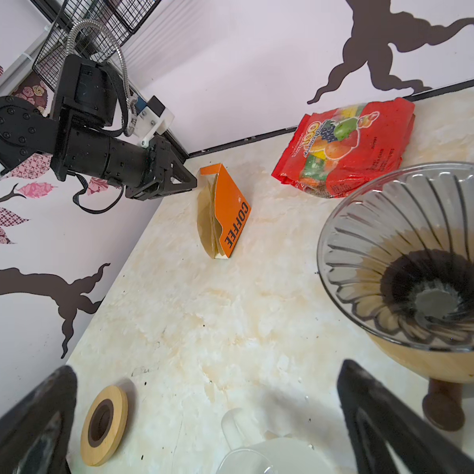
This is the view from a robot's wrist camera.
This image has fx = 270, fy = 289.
(1) For the gripper to distance itself from the red snack bag at [347, 145], does it need to move left or right? Return JSON.
Solution: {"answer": "left"}
(2) Would the gripper fingertips undershoot the red snack bag at [347, 145] given a forward move of 0.1 metres? Return JSON.
Solution: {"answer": true}
(3) Toward which side of the frame must the orange box at [223, 206] be moved to get to the red snack bag at [347, 145]? Say left or right. Return JSON.
Solution: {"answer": "right"}
(4) Determine whether a 0.8 metres forward translation of the gripper moves the fingertips beyond the point level with the orange box at [223, 206]. Return JSON.
Solution: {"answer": true}
